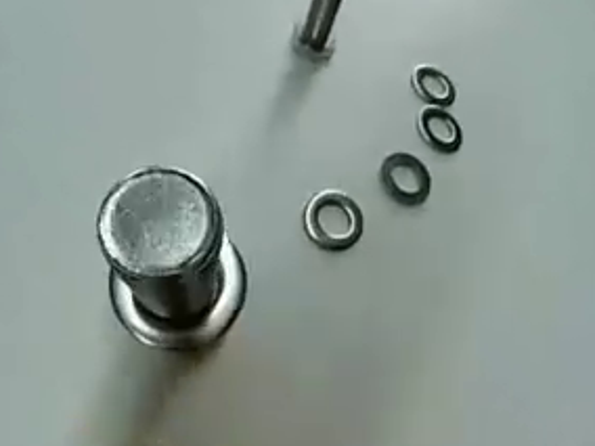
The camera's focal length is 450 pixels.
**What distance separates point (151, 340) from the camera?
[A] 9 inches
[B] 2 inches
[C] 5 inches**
[C] 5 inches

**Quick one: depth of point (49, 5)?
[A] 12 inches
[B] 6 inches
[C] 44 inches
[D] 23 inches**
[B] 6 inches

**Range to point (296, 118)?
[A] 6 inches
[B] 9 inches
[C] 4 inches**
[A] 6 inches

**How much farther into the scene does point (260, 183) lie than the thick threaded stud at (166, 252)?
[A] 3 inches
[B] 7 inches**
[A] 3 inches

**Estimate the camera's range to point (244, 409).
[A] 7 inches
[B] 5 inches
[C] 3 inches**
[B] 5 inches

